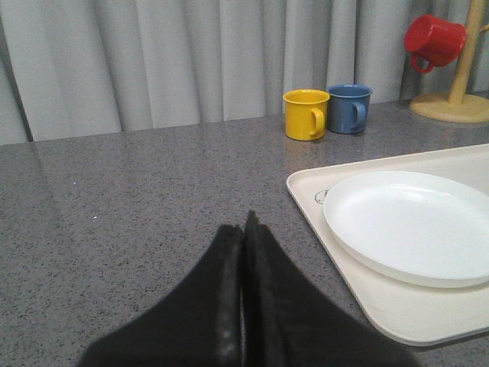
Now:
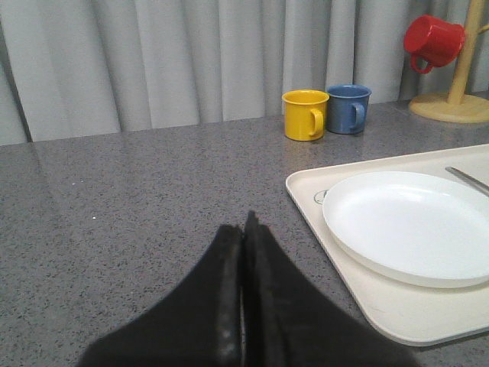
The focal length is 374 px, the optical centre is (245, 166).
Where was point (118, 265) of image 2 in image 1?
[119, 265]
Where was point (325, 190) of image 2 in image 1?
[326, 190]
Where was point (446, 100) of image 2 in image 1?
[447, 100]
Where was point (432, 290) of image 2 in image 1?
[434, 289]
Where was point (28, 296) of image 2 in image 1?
[29, 295]
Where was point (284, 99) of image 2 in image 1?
[285, 99]
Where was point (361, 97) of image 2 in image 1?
[362, 97]
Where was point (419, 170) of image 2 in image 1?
[420, 170]
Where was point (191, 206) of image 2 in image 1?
[192, 206]
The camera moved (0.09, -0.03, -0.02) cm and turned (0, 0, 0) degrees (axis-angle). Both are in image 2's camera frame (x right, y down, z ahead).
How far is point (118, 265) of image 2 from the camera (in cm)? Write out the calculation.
Same point in image 1: (119, 265)
Lens distortion: small
With the camera's turn undone = (119, 265) rotated by (0, 0, 0) degrees = (119, 265)
Disparity in x = 119 - 118 = 1 px, too small to triangulate
Depth ≈ 37.7 cm
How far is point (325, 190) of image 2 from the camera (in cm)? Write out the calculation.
Same point in image 1: (326, 190)
Lens distortion: small
With the camera's turn undone = (326, 190) rotated by (0, 0, 0) degrees = (326, 190)
Disparity in x = 326 - 325 = 1 px, too small to triangulate
Depth ≈ 48.9 cm
